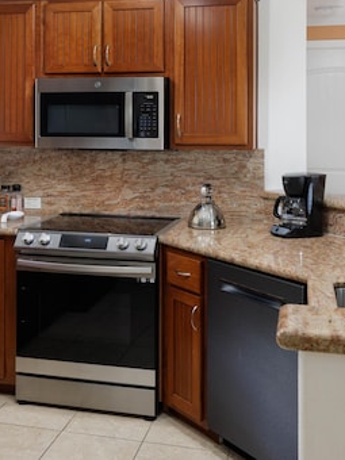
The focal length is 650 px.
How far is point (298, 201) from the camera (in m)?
3.166
